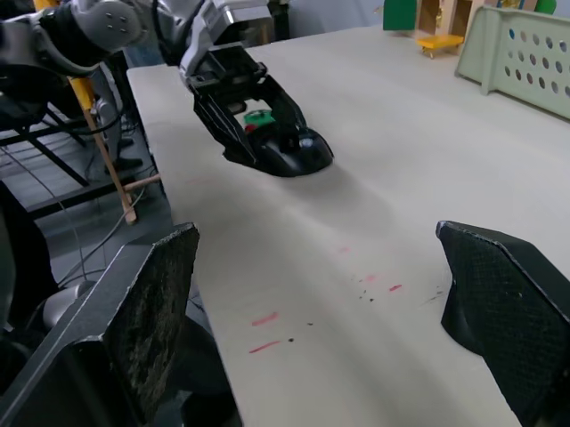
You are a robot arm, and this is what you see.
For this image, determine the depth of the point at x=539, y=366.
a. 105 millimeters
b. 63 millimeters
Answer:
b
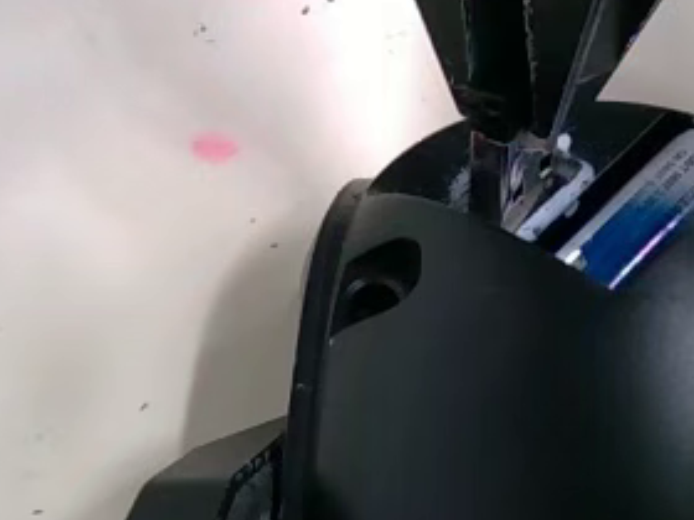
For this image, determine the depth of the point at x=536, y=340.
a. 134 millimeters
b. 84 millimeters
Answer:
b
